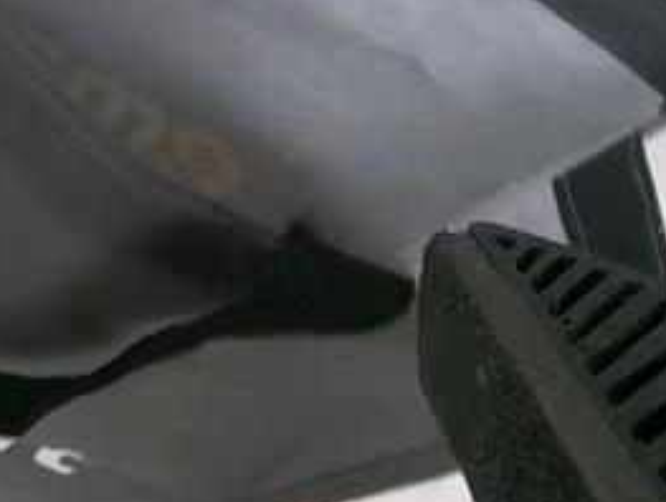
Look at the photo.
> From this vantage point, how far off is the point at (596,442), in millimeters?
It's about 84 millimeters away.
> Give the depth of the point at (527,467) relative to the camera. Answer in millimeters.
Roughly 91 millimeters from the viewpoint.
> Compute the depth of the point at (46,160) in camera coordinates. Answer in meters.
Approximately 0.180 meters.
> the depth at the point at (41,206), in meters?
Depth: 0.191 meters.
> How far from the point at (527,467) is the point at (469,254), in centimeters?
Straight line: 2.9 centimeters.
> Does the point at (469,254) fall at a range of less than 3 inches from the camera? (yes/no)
no
